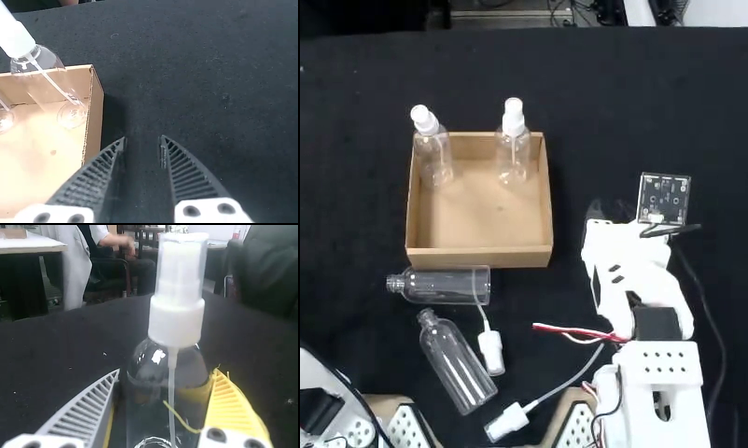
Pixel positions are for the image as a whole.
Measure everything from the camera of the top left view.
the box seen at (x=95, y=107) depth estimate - 241 millimetres.
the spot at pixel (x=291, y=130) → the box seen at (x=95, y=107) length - 222 millimetres.
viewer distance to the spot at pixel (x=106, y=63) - 317 millimetres.
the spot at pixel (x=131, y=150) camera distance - 248 millimetres.
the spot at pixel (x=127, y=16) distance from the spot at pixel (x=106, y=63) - 105 millimetres.
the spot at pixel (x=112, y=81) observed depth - 299 millimetres.
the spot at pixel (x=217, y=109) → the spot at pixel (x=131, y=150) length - 117 millimetres.
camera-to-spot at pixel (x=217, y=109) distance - 259 millimetres.
